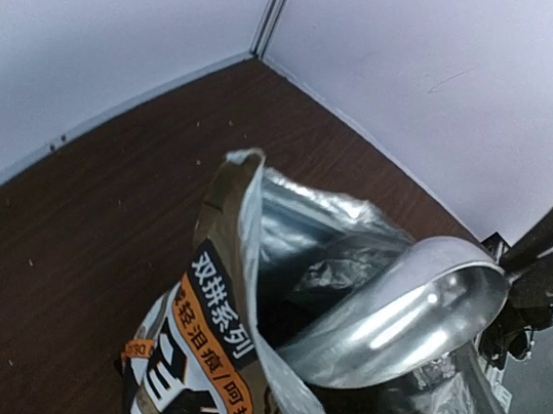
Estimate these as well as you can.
Which one is closer to the lens, the spot at pixel (527,119) or the spot at pixel (301,353), in this image?
The spot at pixel (301,353).
Distance, the spot at pixel (522,0) to the spot at pixel (82,42) in millimetres?
694mm.
Distance of the spot at pixel (82,42) from the lens in millimetres?
394mm.
Which is nearest the camera out of the spot at pixel (501,9) and the spot at pixel (418,82)?
The spot at pixel (501,9).
Which has the larger distance to the camera, the spot at pixel (113,409) or the spot at pixel (522,0)?
The spot at pixel (522,0).
